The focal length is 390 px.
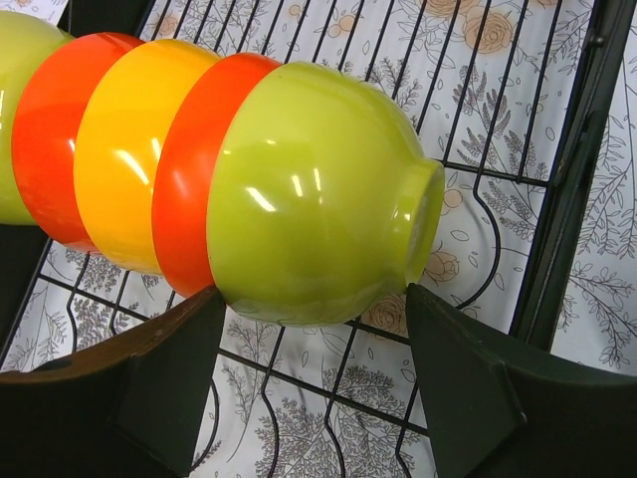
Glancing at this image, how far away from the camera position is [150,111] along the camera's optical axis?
0.137 m

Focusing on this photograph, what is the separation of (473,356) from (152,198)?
109 mm

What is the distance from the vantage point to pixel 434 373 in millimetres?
114

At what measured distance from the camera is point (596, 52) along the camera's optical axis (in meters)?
0.148

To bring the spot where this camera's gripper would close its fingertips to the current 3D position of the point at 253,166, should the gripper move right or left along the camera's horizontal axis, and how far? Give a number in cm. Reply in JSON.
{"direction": "left", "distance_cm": 1.8}

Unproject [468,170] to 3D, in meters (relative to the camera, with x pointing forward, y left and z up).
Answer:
(0.214, -0.082, 0.040)

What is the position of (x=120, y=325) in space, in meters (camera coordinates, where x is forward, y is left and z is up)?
(0.257, 0.131, -0.054)

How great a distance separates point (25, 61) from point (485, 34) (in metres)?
0.239

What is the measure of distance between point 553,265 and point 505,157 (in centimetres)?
9.3

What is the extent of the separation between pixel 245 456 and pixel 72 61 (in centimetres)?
21.0

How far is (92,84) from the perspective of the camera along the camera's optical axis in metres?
0.149

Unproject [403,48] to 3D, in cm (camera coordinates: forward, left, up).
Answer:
(24.1, -5.3, 12.1)

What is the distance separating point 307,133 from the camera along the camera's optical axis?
0.370 feet

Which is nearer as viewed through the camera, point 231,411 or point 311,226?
point 311,226

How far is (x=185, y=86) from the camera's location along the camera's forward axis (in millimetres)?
141

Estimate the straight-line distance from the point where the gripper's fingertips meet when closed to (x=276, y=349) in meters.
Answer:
0.089

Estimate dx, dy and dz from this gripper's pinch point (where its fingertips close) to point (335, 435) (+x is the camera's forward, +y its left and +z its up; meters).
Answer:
(0.058, -0.010, -0.083)

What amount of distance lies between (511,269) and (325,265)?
0.128 m

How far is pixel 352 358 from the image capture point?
0.212 metres

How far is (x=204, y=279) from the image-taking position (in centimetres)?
13.6

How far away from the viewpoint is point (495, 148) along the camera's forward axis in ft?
0.701

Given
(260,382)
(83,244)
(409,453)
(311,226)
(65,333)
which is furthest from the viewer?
(65,333)

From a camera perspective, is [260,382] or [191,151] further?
[260,382]

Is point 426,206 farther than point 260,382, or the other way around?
point 260,382

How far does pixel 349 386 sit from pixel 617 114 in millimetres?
200

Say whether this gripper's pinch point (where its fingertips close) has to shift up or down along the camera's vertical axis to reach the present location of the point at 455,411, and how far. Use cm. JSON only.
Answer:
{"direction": "down", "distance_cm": 2.3}

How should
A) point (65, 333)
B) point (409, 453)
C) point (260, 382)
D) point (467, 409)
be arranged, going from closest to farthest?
point (467, 409), point (409, 453), point (260, 382), point (65, 333)
